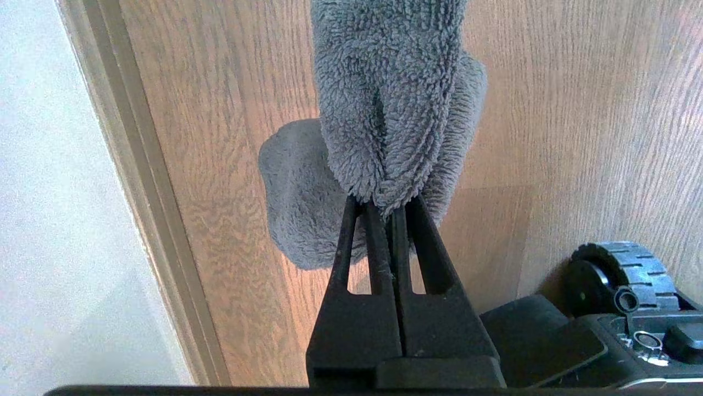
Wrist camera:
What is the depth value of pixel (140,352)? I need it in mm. 436 mm from the camera.
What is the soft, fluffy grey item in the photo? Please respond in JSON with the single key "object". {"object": "cloth"}
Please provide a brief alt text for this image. Gripper holding grey cloth above wooden floor
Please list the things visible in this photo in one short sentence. The photo shows a black gripper, a grey cloth, a wood-grain floor, a pale surface with a brown border, and part of a black wheeled device.
